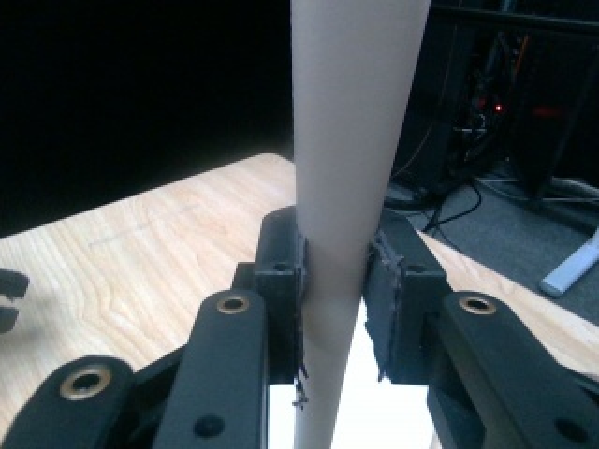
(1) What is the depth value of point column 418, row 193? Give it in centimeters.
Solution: 172.3
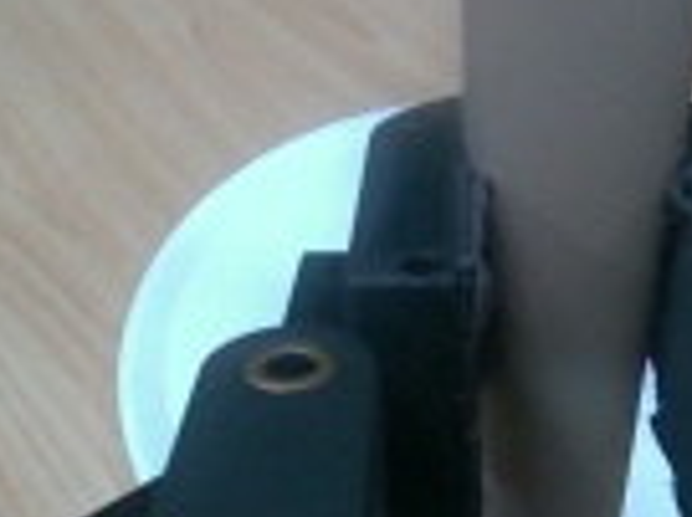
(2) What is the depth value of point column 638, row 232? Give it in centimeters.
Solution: 8.8
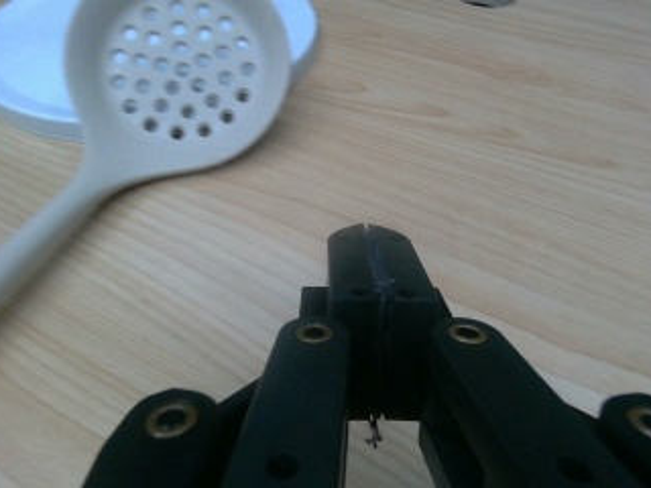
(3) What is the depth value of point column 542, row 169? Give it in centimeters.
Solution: 21.5
